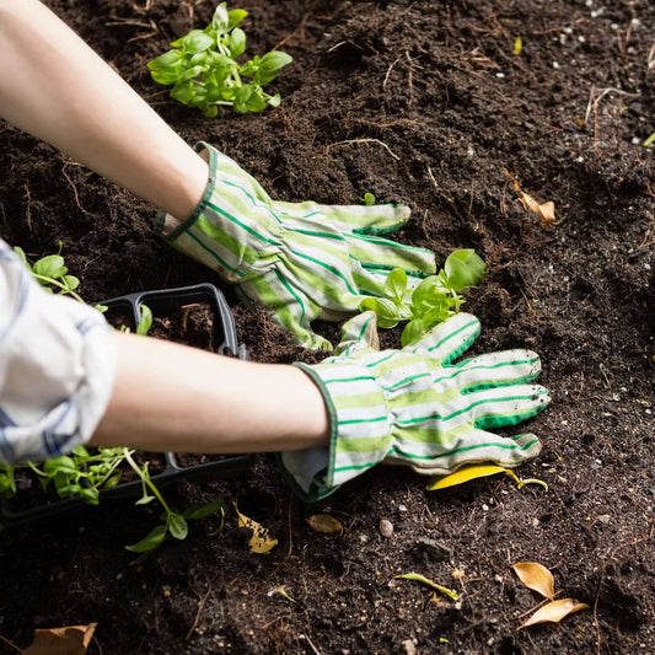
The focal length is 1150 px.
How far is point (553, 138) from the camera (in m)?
1.03
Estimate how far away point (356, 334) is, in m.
0.91
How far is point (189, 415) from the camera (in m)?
0.69
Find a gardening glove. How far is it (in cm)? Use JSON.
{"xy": [293, 248], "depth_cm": 92.5}
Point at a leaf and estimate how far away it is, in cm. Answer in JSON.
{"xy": [465, 476], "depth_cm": 85.7}
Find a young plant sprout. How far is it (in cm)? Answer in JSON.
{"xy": [425, 295], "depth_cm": 91.8}
